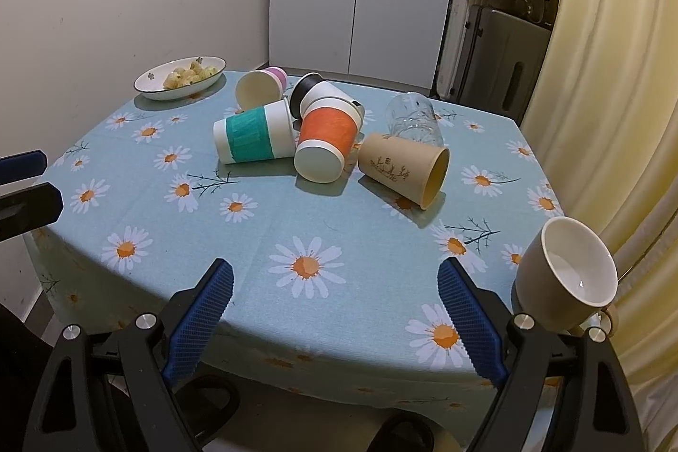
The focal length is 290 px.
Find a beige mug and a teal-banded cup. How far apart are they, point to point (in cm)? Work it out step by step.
Beige mug: pixel (549, 268), depth ≈ 17.4 cm
Teal-banded cup: pixel (261, 132), depth ≈ 31.6 cm
Difference in the image plane ≈ 27.6 cm
Depth difference = 31.6 − 17.4 = 14.2 cm
Straight-line distance = √(difference in the image plane² + depth difference²) = √(27.6² + 14.2²) = 31.0 cm
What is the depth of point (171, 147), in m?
0.373
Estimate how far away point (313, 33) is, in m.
1.535
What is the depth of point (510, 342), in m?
0.064
